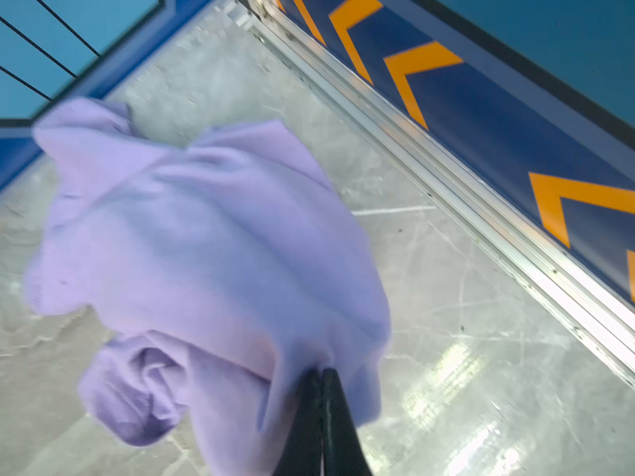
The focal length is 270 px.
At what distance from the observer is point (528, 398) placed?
185 millimetres

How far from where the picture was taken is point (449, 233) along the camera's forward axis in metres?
0.215

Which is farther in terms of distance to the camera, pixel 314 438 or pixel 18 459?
pixel 18 459

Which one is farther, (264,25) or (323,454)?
(264,25)

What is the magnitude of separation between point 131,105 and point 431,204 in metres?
0.338

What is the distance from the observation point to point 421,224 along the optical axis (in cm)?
22.1

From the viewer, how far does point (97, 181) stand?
24.7 centimetres

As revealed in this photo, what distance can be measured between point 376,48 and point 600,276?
0.283 metres

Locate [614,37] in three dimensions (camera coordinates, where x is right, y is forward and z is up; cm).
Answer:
(14.1, 12.1, 8.9)

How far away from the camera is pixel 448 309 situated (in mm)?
204

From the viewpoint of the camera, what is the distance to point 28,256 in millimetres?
286

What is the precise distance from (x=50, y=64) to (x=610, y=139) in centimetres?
49.5

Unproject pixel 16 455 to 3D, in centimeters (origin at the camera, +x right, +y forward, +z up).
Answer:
(-26.3, 24.4, -17.8)

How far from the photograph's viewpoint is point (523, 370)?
188mm

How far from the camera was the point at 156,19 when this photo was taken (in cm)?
32.0

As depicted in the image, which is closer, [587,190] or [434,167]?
[587,190]

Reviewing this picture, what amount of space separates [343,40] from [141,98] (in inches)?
9.31

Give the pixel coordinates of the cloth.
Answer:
(205, 247)
